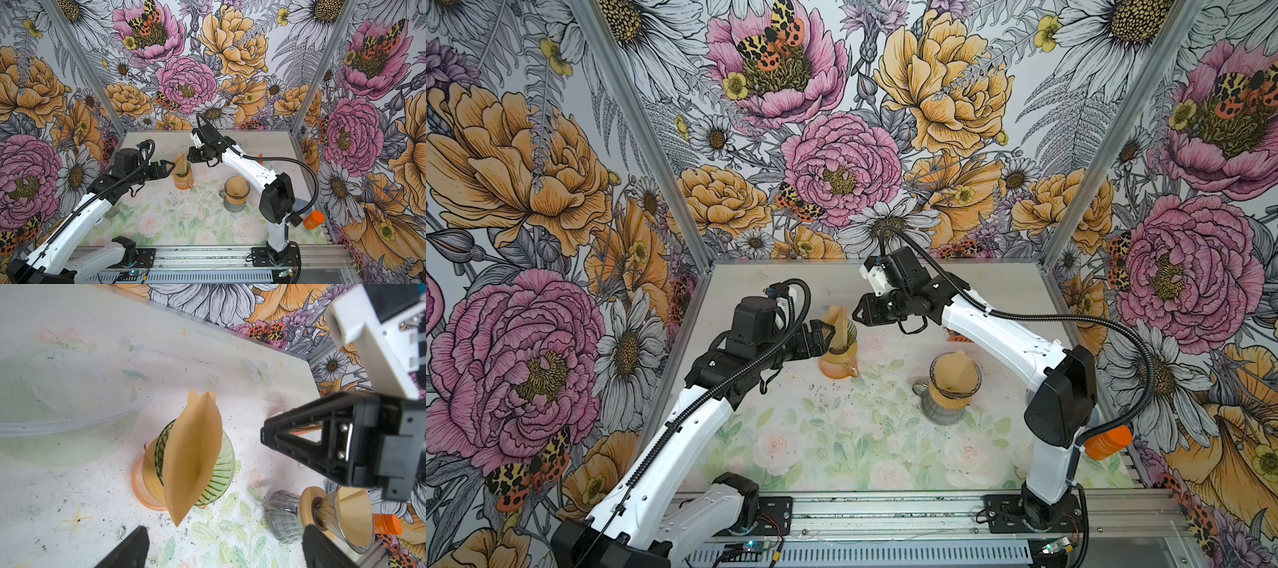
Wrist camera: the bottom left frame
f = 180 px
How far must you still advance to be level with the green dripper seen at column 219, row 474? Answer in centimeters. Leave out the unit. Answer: 10.8
